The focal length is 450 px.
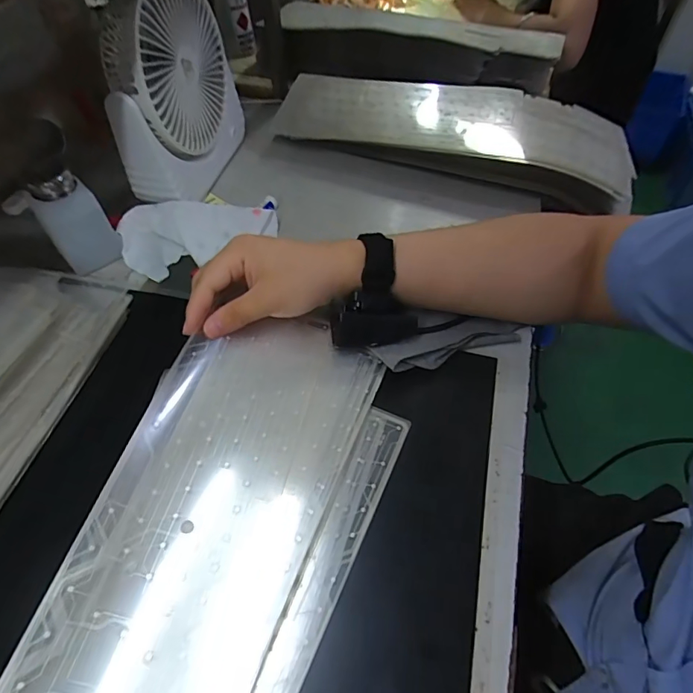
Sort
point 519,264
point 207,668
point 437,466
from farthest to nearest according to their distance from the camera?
point 519,264, point 437,466, point 207,668

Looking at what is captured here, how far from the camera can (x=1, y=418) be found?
342 millimetres

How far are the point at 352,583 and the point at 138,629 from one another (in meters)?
0.130

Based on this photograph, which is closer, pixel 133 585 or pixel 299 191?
pixel 133 585

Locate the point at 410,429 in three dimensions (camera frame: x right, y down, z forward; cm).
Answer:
(5.1, 6.6, 36.0)

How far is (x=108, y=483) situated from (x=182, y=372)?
92 millimetres

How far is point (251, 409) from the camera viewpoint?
0.353 metres

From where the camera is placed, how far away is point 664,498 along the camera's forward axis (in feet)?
1.741

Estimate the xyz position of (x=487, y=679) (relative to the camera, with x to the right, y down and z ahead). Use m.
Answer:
(0.082, 0.194, 0.264)

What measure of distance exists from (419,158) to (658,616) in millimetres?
507

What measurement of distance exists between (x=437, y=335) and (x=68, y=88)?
0.597m

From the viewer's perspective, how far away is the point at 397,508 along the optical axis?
324 millimetres

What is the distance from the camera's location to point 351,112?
592 millimetres

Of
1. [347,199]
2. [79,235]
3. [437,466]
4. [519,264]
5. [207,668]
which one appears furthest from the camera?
[347,199]

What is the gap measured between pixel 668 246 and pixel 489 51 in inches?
19.55

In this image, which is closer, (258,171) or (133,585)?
(133,585)

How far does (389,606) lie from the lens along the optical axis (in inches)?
11.30

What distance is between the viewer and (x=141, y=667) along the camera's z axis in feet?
0.844

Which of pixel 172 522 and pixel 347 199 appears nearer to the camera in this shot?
pixel 172 522

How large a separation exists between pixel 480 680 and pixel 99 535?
0.803 ft

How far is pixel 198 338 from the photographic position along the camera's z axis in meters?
0.361

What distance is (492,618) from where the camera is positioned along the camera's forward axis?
0.282 m

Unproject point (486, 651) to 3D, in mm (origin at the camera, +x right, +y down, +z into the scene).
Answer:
(84, 183, 272)
